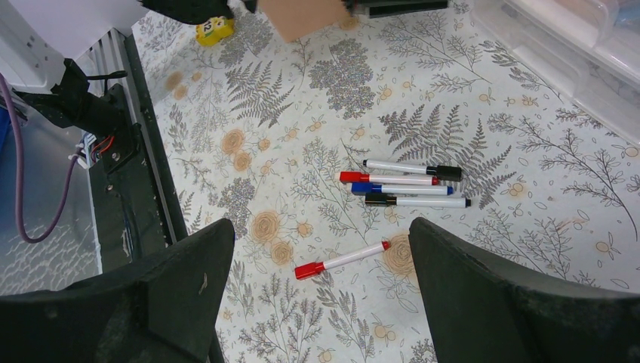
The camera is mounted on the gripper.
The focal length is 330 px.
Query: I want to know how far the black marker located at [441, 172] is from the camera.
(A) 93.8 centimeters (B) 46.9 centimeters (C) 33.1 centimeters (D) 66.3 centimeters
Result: C
